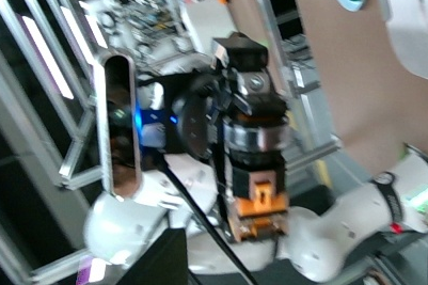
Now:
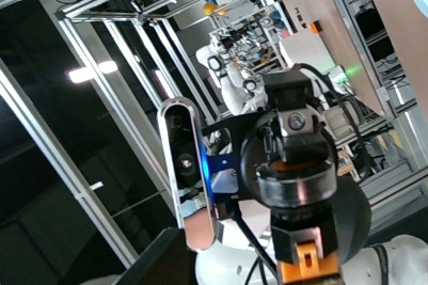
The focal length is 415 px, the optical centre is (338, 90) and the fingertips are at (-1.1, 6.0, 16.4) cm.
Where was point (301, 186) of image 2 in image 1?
[262, 136]
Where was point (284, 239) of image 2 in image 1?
[244, 178]
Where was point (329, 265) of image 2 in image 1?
[279, 203]
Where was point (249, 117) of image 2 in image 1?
[184, 77]
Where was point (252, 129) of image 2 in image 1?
[188, 89]
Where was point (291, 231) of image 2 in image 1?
[251, 171]
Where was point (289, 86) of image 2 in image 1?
[248, 52]
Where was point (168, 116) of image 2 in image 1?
[106, 65]
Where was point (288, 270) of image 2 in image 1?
[244, 205]
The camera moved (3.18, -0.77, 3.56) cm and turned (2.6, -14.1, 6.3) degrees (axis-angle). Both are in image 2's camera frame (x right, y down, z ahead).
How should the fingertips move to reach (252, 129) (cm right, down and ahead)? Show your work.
Match in image 1: (188, 89)
Lens distortion: small
Corrected for the turn = (188, 89) rotated by (-2.6, 14.1, -6.3) degrees = (297, 118)
Parallax in x = 297 - 252 = 45 px
Pixels from centre = 297 - 338 = -41 px
Depth = (focal length * move right - pixels from centre * move ahead) / parallax = (415 * 3.18 - (-41) * 3.56) / 45 = (1319.7 - (-145.96)) / 45 = 1465.66 / 45 = 32.6 cm
Right of the camera = (x - centre x) * depth / focal length = (252 - 338) * 32.6 / 415 = -6.8 cm
Down from the camera = (y - centre y) * depth / focal length = (129 - 90) * 32.6 / 415 = 3.1 cm
From the fingertips = (right, down, depth) - fingertips = (-6.8, 3.1, 32.6) - (-1.1, 6.0, 16.4) = (-5.7, -2.9, 16.2) cm
Between the fingers? no
